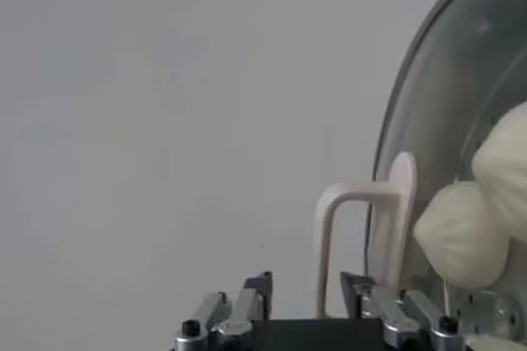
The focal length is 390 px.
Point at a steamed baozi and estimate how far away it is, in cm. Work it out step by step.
Position in the image: (461, 238)
Edge pixels: (436, 194), (488, 284)
Apparent size = √((488 − 436)² + (284 − 194)²) = 104 px
True size ≈ 7.1 cm
Distance from the camera = focal length × true size ÷ apparent size = 390 × 7.1 ÷ 104 = 26.6 cm
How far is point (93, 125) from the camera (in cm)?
53.6
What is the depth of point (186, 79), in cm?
52.5
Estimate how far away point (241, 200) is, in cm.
55.5
